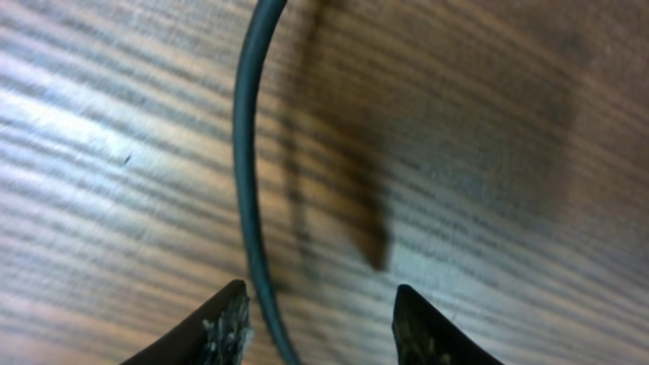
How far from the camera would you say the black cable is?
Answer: Approximately 0.066 m
